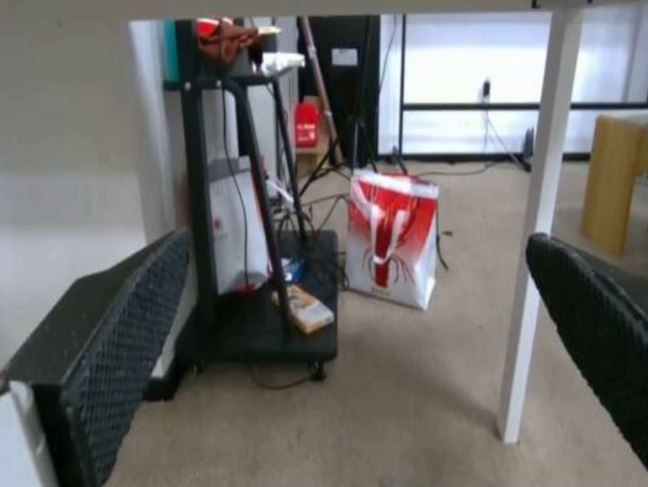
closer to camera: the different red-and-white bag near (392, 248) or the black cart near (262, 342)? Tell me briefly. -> The black cart, it seems.
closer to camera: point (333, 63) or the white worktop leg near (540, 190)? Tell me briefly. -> The white worktop leg near (540, 190), it seems.
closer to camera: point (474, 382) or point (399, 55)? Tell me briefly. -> Point (474, 382), it seems.
